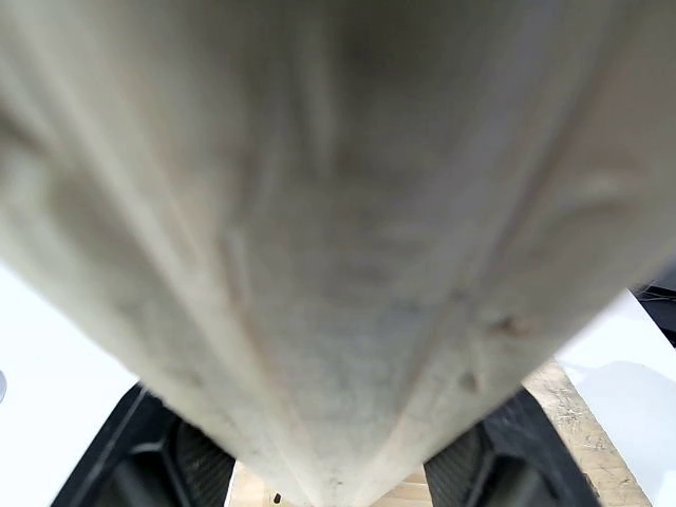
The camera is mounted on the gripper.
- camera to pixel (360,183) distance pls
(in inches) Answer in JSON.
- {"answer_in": 2.5}
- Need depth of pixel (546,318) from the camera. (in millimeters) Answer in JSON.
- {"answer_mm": 64}
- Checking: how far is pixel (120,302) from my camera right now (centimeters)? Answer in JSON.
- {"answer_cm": 7.2}
